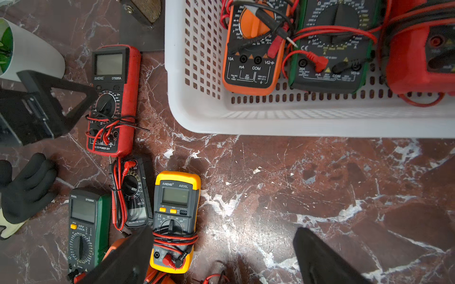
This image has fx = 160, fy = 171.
Q1. With x counting up from the image's left edge, would assigning the red multimeter near (116, 67)'s x to the orange-cased multimeter near (252, 70) by mistake give an x that is too large or too small?
A1. too small

Q2. If the photo is flipped horizontally, on which side of the red multimeter near (116, 67) would the orange-cased multimeter near (252, 70) appear: right or left?
A2. left

